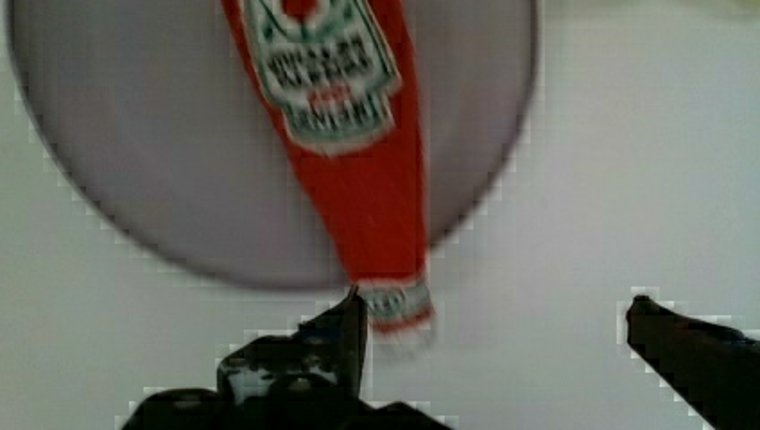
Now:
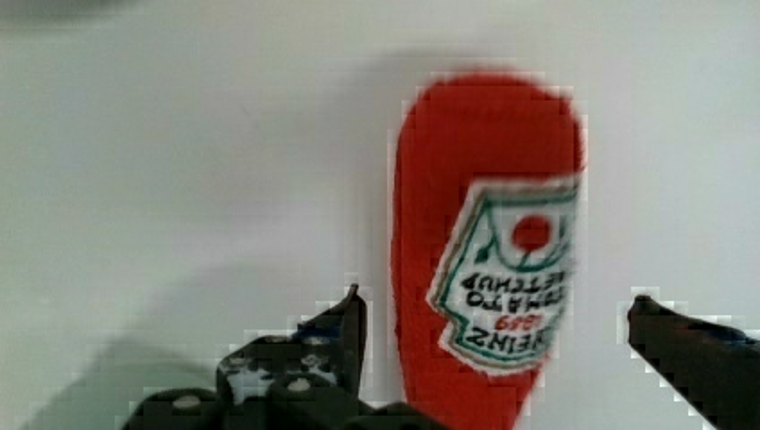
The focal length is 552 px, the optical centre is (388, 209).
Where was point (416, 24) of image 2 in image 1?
out of view
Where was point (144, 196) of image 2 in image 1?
out of view
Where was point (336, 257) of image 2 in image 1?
out of view
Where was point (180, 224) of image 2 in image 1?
out of view
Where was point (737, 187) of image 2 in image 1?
out of view
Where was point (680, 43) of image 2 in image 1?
out of view
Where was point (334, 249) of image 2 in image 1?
out of view
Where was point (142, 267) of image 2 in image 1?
out of view
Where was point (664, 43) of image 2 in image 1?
out of view
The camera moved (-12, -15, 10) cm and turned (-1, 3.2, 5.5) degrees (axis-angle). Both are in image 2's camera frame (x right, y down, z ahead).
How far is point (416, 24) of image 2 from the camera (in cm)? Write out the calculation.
In image 1: out of view, so can't triangulate
Depth by eye ≈ 21.2 cm
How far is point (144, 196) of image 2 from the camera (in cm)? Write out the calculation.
In image 1: out of view, so can't triangulate
Depth by eye ≈ 20.8 cm
